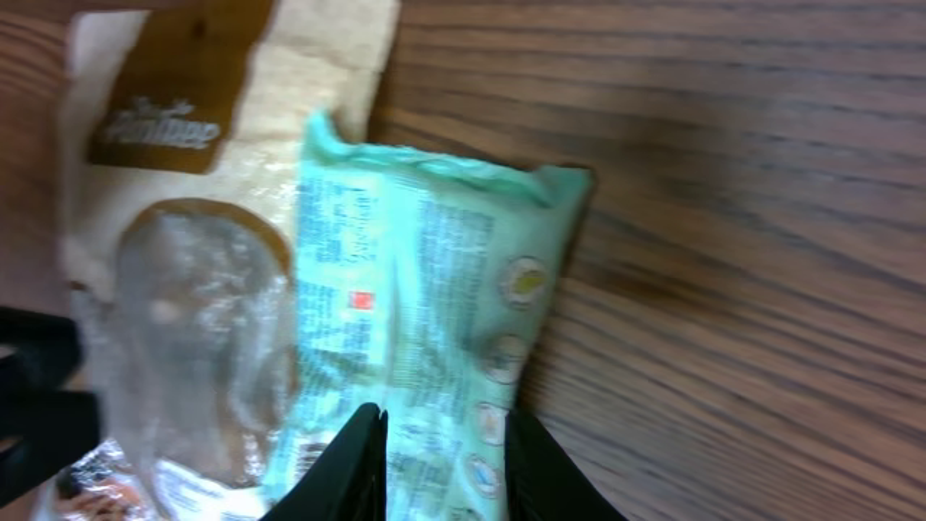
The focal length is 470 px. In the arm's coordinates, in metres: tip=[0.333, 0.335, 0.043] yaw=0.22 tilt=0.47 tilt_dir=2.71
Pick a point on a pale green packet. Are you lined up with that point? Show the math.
Pale green packet: at (436, 229)
Spot straight below the gripper: (494, 384)
Error right in the picture ~ -0.014 m
Error up in the picture ~ 0.039 m
Picture right, in the arm's axes = (cos(yaw), sin(yaw)) = (cos(0.22), sin(0.22)) = (0.976, 0.218)
Picture up, in the arm's axes = (-sin(yaw), cos(yaw)) = (-0.218, 0.976)
Move = error right * picture right + error up * picture up = -0.014 * (0.976, 0.218) + 0.039 * (-0.218, 0.976) = (-0.022, 0.035) m
Goal = tip + move = (0.333, 0.335) + (-0.022, 0.035) = (0.311, 0.370) m
Length of the move = sqrt((-0.022)**2 + 0.035**2) = 0.041 m
Lined up (within 0.02 m)? 0.041 >= 0.02, so no
